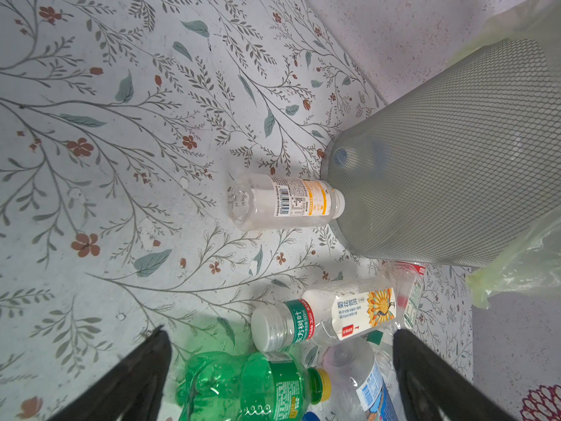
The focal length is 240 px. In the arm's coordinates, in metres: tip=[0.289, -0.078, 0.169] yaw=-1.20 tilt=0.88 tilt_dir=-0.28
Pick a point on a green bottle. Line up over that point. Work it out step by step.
Green bottle: at (258, 386)
Spot straight below the gripper: (179, 295)
Error right in the image ≈ 0.059 m
Error up in the image ≈ -0.070 m
Image right, in the arm's axes = (cos(yaw), sin(yaw)) = (cos(-1.20), sin(-1.20)) = (0.362, -0.932)
Image up, in the arm's axes = (-sin(yaw), cos(yaw)) = (0.932, 0.362)
Move = error right × image right + error up × image up = 0.059 × (0.362, -0.932) + (-0.070) × (0.932, 0.362) = (-0.044, -0.080) m
New position = tip + move = (0.289, -0.078) + (-0.044, -0.080) = (0.245, -0.158) m
Distance to move = √((-0.044)² + (-0.080)²) = 0.091 m
Lined up already (within 0.02 m)? 0.091 ≥ 0.02, so no
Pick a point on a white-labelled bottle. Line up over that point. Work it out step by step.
White-labelled bottle: at (270, 202)
Spot straight below the gripper: (179, 295)
Error right in the image ≈ 0.065 m
Error up in the image ≈ 0.083 m
Image right, in the arm's axes = (cos(yaw), sin(yaw)) = (cos(-1.20), sin(-1.20)) = (0.362, -0.932)
Image up, in the arm's axes = (-sin(yaw), cos(yaw)) = (0.932, 0.362)
Move = error right × image right + error up × image up = 0.065 × (0.362, -0.932) + 0.083 × (0.932, 0.362) = (0.101, -0.031) m
New position = tip + move = (0.289, -0.078) + (0.101, -0.031) = (0.390, -0.109) m
Distance to move = √(0.101² + (-0.031)²) = 0.106 m
Lined up already (within 0.02 m)? 0.106 ≥ 0.02, so no
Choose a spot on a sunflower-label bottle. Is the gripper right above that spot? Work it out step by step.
Sunflower-label bottle: at (338, 310)
Spot straight below the gripper: (179, 295)
Error right in the image ≈ 0.157 m
Error up in the image ≈ -0.022 m
Image right, in the arm's axes = (cos(yaw), sin(yaw)) = (cos(-1.20), sin(-1.20)) = (0.362, -0.932)
Image up, in the arm's axes = (-sin(yaw), cos(yaw)) = (0.932, 0.362)
Move = error right × image right + error up × image up = 0.157 × (0.362, -0.932) + (-0.022) × (0.932, 0.362) = (0.036, -0.154) m
New position = tip + move = (0.289, -0.078) + (0.036, -0.154) = (0.325, -0.232) m
Distance to move = √(0.036² + (-0.154)²) = 0.158 m
Lined up (within 0.02 m)? 0.158 ≥ 0.02, so no
